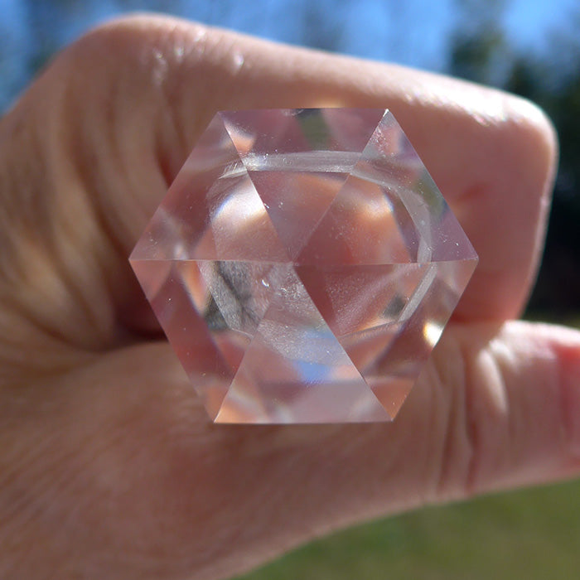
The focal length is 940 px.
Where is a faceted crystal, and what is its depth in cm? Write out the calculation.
Position in the image: (304, 265)
Edges: (279, 422), (326, 108)
Apparent span = √((326 − 279)² + (422 − 108)²) = 317 px
Real span ≈ 2.9 cm
Distance = focal length × real span / apparent span = 940 × 2.9 / 317 = 8.6 cm
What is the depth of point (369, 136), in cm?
8.8
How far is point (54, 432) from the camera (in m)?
0.115
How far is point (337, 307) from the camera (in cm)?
8.2
